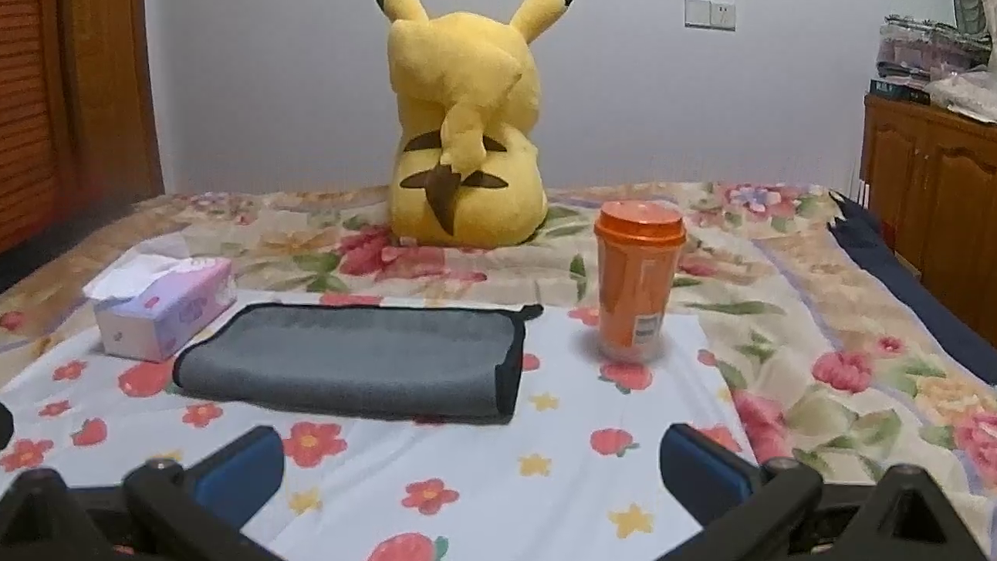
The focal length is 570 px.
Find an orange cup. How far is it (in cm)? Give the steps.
Pixel: (641, 237)
Opposite edges: (599, 281), (672, 281)
Span in the image = 672 − 599 = 73 px
True span ≈ 6.5 cm
Depth = focal length × true span ÷ span in the image = 570 × 6.5 ÷ 73 = 50.8 cm
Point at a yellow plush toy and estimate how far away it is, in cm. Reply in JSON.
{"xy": [465, 184], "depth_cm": 80.8}
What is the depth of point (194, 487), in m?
0.088
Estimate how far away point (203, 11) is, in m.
1.718
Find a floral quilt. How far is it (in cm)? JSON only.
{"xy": [834, 376], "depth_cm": 50.3}
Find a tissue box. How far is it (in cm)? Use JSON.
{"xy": [148, 327], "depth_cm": 50.2}
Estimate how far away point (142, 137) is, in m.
1.819
